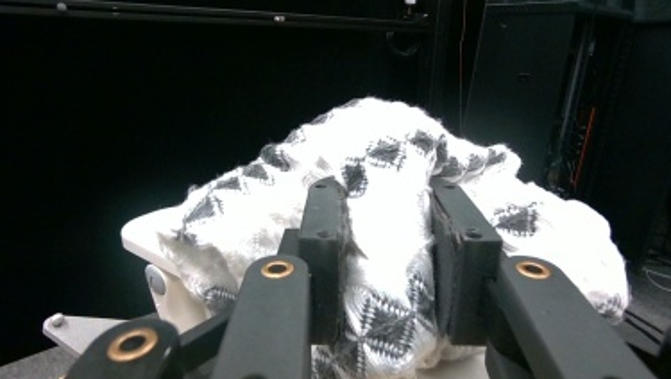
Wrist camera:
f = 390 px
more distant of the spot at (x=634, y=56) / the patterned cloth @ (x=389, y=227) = spot at (x=634, y=56)
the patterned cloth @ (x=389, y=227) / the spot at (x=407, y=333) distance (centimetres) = 2.3
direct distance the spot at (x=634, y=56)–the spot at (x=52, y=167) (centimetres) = 222.5
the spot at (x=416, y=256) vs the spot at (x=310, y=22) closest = spot at (x=416, y=256)
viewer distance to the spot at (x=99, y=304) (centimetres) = 122.1
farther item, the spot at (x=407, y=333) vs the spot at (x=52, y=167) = spot at (x=52, y=167)
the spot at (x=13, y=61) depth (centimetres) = 93.2
